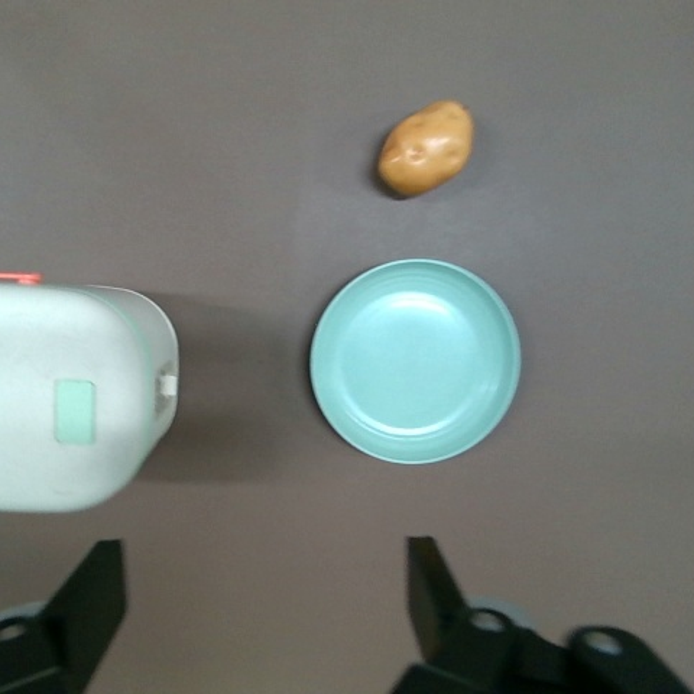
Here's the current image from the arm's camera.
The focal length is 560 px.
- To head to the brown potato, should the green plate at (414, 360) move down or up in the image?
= up
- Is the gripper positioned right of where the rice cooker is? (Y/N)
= Y
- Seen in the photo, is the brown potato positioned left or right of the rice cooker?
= right
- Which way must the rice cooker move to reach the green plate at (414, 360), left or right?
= right
